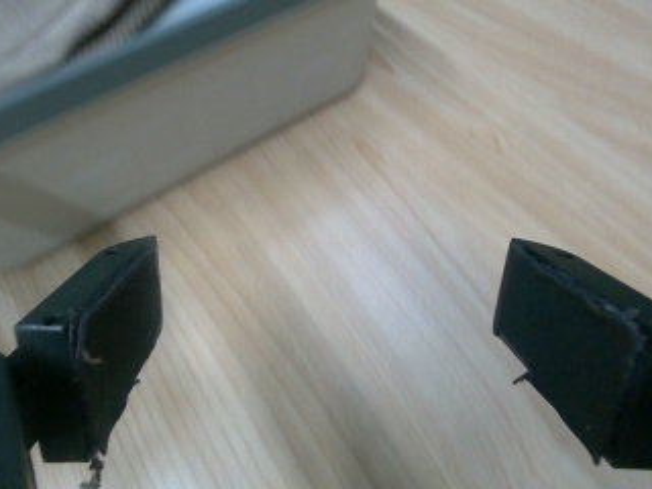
distance from camera to the bin at (159,113)?
A) 3.6 in B) 7.2 in C) 14.8 in D) 30.2 in
B)
What's the camera depth reading for point (616,206)?
A) 24.4 in B) 8.9 in C) 14.8 in D) 5.4 in
B)
I need the actual distance from point (137,280) to the bin at (159,113), not the on-screen one.
A) 1.0 in B) 4.9 in C) 2.9 in D) 1.7 in
B)
Give the depth of point (137,280) relative to the camera.
A) 3.3 in B) 5.2 in C) 2.0 in
A)
Which sits in front relative to the camera, point (512,212) or point (202,82)?
A) point (512,212) B) point (202,82)
B)
i need the depth for point (365,204)
A) 15.4 in B) 8.9 in
B)
How far away does point (648,292) sit from the point where this was shot?
A) 8.0 in B) 5.4 in C) 17.9 in D) 12.0 in
A)
